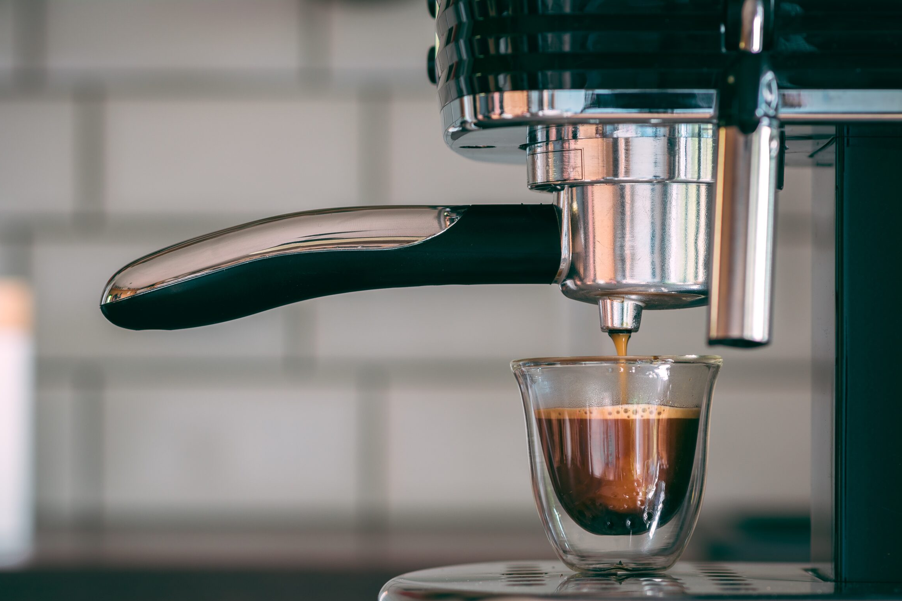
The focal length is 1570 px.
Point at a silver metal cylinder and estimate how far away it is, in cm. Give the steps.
Position in the image: (744, 238)
Endpoints: (739, 344), (761, 124)
Size in the image = sqrt((761 - 739)^2 + (344 - 124)^2) = 221 px
True size ≈ 6.1 cm
Depth = focal length * true size / size in the image = 1570 * 6.1 / 221 = 43.3 cm
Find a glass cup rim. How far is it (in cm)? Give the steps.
Position in the image: (620, 359)
Endpoints: (511, 361), (720, 359)
Size in the image = sqrt((720 - 511)^2 + (361 - 359)^2) = 209 px
True size ≈ 6.3 cm
Depth = focal length * true size / size in the image = 1570 * 6.3 / 209 = 47.3 cm
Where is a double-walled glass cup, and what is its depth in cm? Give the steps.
Position in the image: (618, 456)
Endpoints: (616, 357), (620, 572)
Size in the image = sqrt((620 - 616)^2 + (572 - 357)^2) = 215 px
True size ≈ 6.5 cm
Depth = focal length * true size / size in the image = 1570 * 6.5 / 215 = 47.5 cm
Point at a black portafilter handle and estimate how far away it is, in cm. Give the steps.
Position in the image: (334, 261)
Endpoints: (105, 293), (559, 229)
Size in the image = sqrt((559 - 105)^2 + (293 - 229)^2) = 458 px
True size ≈ 14.1 cm
Depth = focal length * true size / size in the image = 1570 * 14.1 / 458 = 48.3 cm
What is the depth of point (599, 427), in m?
0.47
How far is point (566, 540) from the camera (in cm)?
48.8
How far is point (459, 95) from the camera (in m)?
0.47
